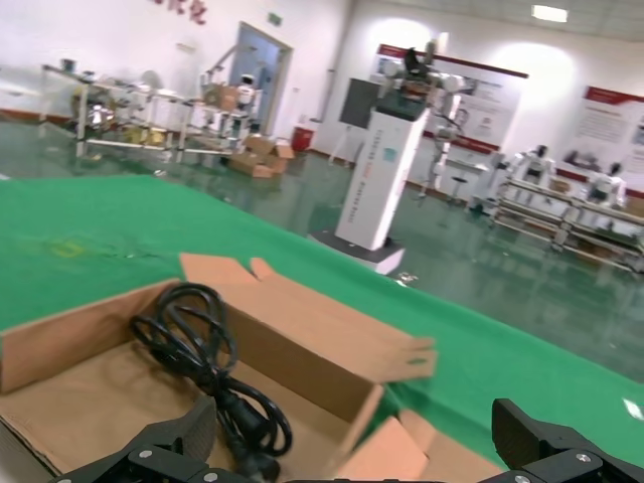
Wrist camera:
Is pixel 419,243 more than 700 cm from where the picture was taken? No
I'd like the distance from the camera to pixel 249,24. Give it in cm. 560.8 cm
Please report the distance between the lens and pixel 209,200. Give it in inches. 35.2 in
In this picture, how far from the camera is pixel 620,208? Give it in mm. 5493 mm
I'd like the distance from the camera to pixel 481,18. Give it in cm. 590.8 cm
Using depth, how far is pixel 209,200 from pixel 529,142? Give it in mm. 6326 mm
